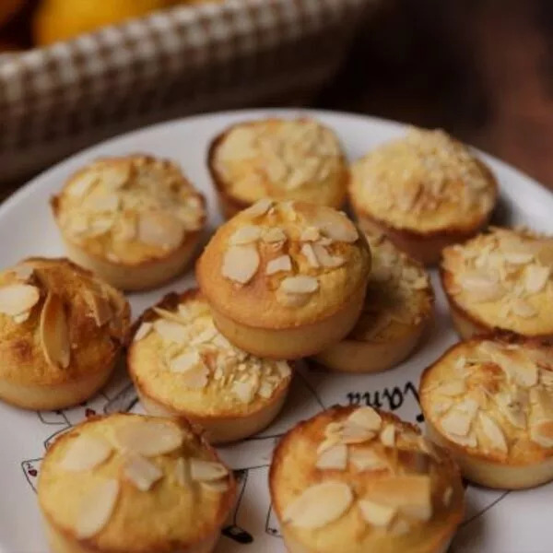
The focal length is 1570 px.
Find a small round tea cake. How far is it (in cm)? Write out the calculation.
Location: (285, 278)
Edges: (204, 293), (370, 262)
Size in pixels = √((370 - 204)² + (293 - 262)²) = 169 px
Physical size ≈ 4.7 cm
Depth = focal length × physical size / size in pixels = 1570 × 4.7 / 169 = 43.7 cm
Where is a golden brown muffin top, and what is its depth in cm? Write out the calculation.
Location: (135, 485)
Edges: (41, 477), (234, 492)
Size in pixels = √((234 - 41)² + (492 - 477)²) = 194 px
Physical size ≈ 5.1 cm
Depth = focal length × physical size / size in pixels = 1570 × 5.1 / 194 = 41.3 cm
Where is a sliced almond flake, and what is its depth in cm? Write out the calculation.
Location: (54, 332)
Edges: (51, 293), (58, 366)
Size in pixels = √((58 - 51)² + (366 - 293)²) = 73 px
Physical size ≈ 2.1 cm
Depth = focal length × physical size / size in pixels = 1570 × 2.1 / 73 = 45.2 cm
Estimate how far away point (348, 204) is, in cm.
51.6
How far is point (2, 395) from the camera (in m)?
0.451
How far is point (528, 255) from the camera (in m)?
0.471
